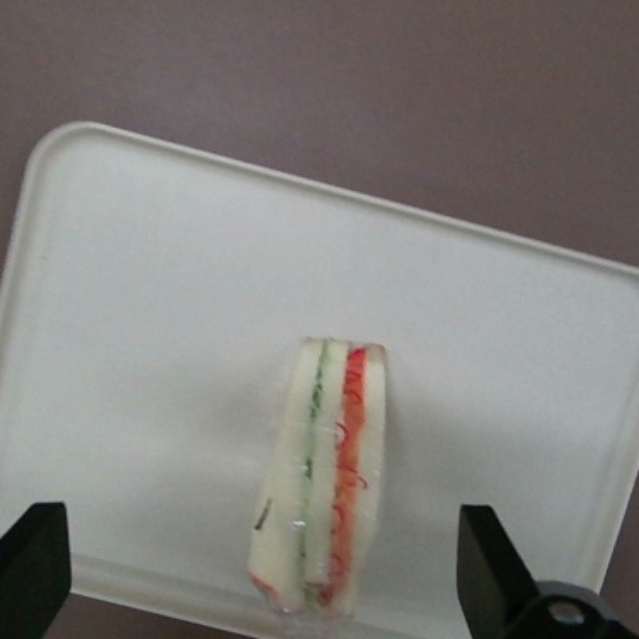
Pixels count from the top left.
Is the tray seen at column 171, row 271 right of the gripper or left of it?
Should be left.

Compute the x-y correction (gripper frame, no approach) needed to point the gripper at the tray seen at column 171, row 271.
Go 7.1 cm to the left and 3.3 cm up.

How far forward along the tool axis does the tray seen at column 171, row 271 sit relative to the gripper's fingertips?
Close to 22.4 cm.

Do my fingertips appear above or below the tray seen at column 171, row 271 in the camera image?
The fingertips appear below the tray seen at column 171, row 271 in the camera image.

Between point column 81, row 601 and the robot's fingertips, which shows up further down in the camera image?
In the camera image, point column 81, row 601 appears further down.

